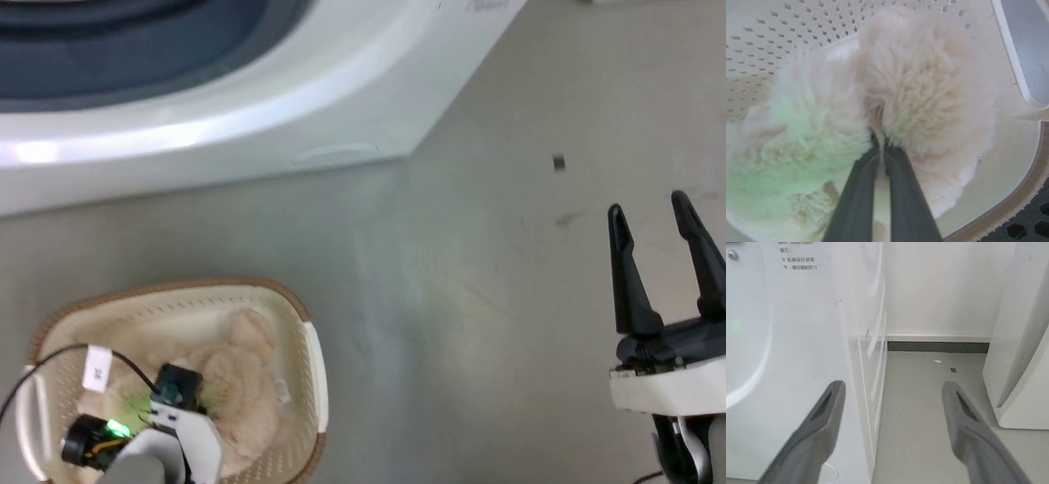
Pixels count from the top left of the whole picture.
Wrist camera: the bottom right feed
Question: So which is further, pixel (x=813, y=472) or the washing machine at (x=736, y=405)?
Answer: The washing machine at (x=736, y=405)

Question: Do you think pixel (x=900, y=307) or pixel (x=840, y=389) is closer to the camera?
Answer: Pixel (x=840, y=389)

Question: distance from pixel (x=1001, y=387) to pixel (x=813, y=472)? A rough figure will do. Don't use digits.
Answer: Twenty-three inches

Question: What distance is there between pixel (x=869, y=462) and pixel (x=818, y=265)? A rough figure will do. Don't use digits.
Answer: Fourteen inches

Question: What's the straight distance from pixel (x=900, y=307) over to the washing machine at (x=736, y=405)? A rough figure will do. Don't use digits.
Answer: Twenty-three inches

